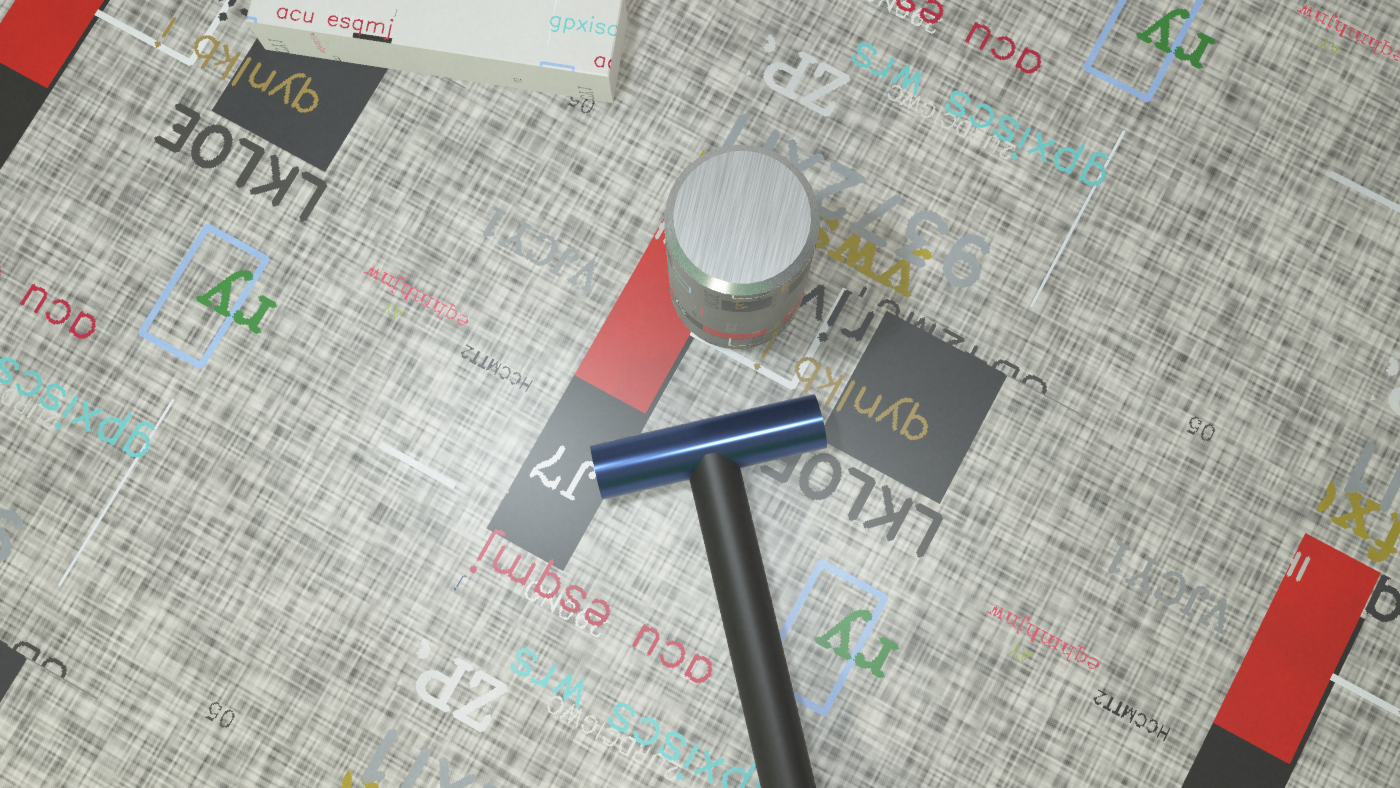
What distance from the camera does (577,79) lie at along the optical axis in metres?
0.80

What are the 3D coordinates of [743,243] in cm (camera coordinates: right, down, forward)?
(1.8, -6.3, 69.1)

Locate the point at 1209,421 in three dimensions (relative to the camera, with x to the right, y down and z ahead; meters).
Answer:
(0.248, 0.013, 0.801)

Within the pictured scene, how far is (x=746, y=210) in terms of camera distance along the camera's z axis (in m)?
0.69

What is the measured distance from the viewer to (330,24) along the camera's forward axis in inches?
31.39

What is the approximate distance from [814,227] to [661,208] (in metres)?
0.14

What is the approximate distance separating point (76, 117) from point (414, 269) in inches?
7.49

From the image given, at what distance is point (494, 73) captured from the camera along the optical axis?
2.672ft

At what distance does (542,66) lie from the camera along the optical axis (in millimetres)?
794

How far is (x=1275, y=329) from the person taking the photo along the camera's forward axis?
0.81 meters

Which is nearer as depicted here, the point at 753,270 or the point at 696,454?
the point at 753,270

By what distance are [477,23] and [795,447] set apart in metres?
0.26

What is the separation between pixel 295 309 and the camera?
81.2 cm

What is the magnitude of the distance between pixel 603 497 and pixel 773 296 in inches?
5.51

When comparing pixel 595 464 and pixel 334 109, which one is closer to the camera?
pixel 595 464

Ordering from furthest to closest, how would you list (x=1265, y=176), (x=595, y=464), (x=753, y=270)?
(x=1265, y=176), (x=595, y=464), (x=753, y=270)

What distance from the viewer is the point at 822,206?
82.0 cm
